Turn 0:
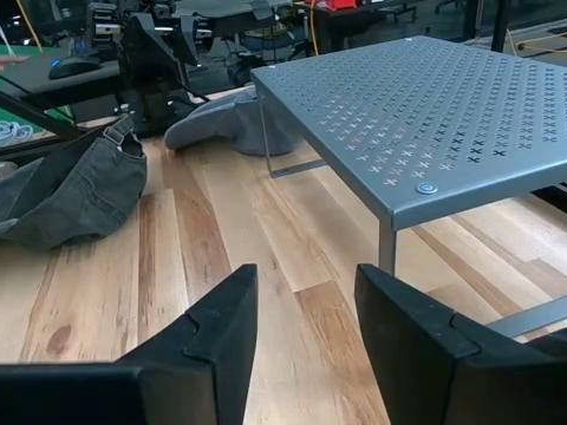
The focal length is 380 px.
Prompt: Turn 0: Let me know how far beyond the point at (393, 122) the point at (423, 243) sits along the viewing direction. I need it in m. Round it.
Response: 0.10

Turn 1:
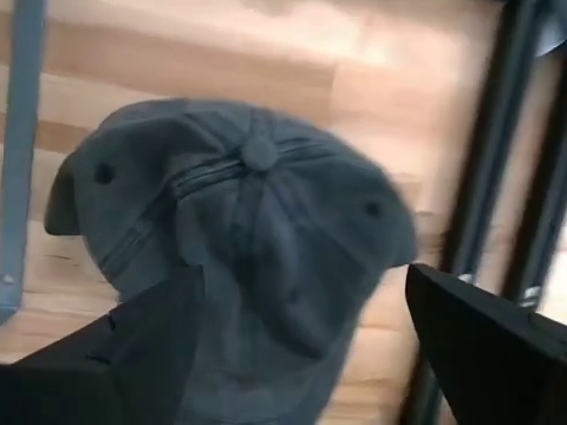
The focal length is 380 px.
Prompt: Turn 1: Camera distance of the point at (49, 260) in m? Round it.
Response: 0.23

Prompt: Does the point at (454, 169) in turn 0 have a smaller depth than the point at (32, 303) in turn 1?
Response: yes

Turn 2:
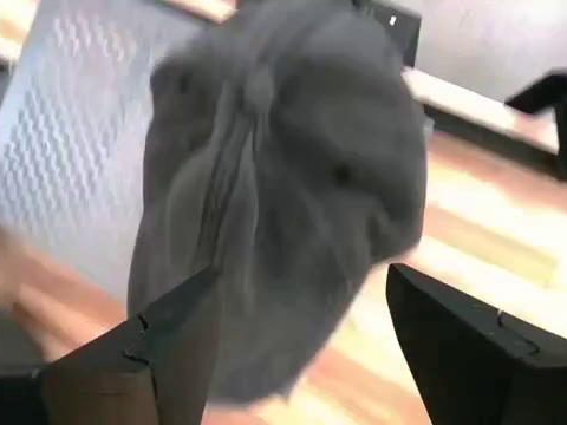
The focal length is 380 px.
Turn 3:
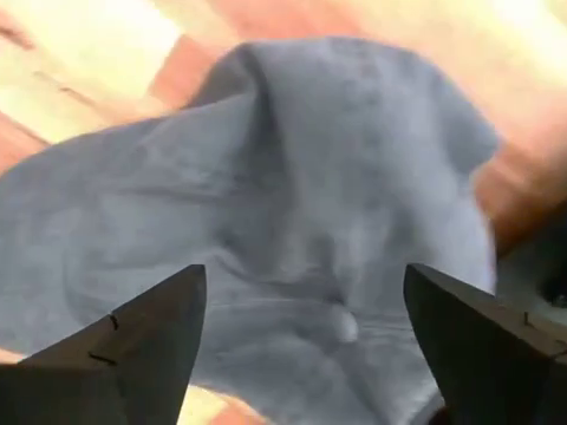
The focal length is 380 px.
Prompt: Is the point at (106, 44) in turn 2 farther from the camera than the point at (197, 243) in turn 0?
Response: no

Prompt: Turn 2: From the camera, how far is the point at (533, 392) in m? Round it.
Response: 0.06

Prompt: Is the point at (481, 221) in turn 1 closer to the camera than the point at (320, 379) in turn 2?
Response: yes

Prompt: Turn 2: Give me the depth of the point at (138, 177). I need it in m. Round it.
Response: 0.29

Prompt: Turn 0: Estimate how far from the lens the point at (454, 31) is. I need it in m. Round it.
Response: 3.78

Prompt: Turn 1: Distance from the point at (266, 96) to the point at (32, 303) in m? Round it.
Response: 0.20

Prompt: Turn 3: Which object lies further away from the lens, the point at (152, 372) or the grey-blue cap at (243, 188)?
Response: grey-blue cap at (243, 188)

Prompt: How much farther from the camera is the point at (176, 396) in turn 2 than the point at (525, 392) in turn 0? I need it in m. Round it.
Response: 0.02

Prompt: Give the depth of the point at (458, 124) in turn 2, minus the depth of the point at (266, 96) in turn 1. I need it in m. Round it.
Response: 0.14

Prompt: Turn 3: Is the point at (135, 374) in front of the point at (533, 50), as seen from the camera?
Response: yes

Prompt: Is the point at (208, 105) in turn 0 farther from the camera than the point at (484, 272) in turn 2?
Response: yes

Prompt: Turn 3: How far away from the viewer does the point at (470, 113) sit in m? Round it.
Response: 0.15

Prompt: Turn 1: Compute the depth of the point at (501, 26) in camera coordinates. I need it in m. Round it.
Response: 0.24

